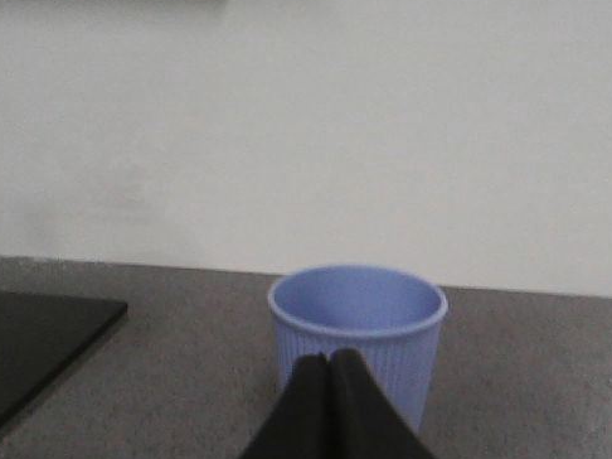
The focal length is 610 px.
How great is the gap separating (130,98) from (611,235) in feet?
1.445

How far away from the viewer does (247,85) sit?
547mm

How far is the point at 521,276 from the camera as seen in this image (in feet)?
1.802

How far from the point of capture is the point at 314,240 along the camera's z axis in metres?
0.577

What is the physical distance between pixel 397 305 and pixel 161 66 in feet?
1.185

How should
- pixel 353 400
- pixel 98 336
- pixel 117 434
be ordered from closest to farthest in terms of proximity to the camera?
pixel 353 400 < pixel 117 434 < pixel 98 336

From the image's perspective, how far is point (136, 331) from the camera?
48.1cm

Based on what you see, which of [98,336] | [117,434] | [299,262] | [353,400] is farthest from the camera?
[299,262]

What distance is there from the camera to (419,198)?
546mm

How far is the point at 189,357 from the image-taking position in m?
0.442

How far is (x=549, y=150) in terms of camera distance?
50.9cm

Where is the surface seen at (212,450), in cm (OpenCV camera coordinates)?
(-5.1, 12.1, 34.1)

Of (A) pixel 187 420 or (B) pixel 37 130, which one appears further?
(B) pixel 37 130

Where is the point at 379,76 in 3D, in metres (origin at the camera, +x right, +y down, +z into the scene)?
(0.063, -0.130, 0.523)

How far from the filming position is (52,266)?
23.51 inches

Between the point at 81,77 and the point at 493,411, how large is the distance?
17.68 inches

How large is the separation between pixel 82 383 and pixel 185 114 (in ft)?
0.849

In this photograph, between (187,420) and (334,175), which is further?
(334,175)

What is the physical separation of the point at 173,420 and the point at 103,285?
0.222 m

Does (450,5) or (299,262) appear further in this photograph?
(299,262)

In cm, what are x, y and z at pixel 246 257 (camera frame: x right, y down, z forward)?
(-5.7, 2.7, 59.6)

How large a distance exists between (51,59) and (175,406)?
0.357 meters

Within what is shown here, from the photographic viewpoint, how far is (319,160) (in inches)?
21.79
